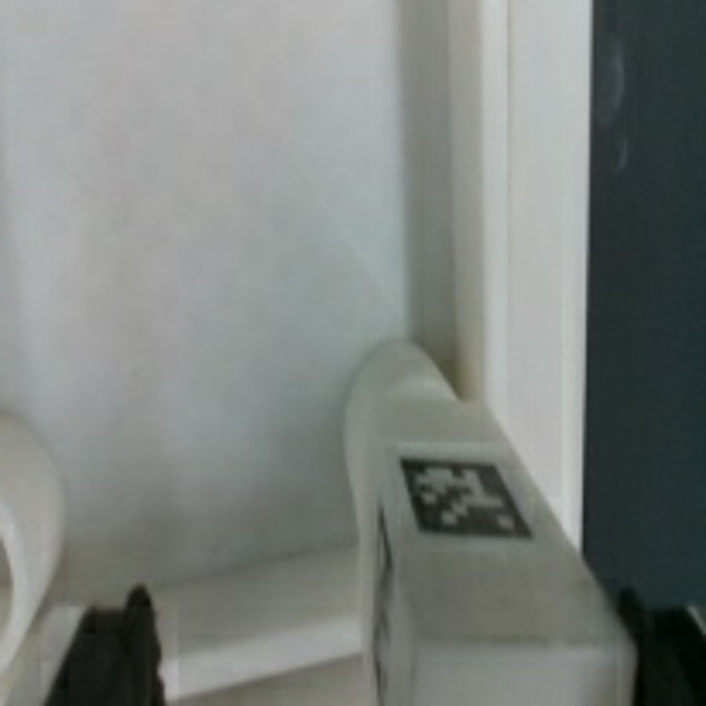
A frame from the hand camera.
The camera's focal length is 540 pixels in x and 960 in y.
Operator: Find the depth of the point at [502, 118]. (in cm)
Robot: 13
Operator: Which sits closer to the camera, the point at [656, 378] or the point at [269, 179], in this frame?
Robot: point at [269, 179]
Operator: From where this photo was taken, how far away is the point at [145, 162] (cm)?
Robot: 15
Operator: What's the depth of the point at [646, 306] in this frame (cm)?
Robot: 18
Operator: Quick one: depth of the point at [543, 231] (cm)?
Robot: 14
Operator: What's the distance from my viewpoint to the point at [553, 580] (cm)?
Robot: 9
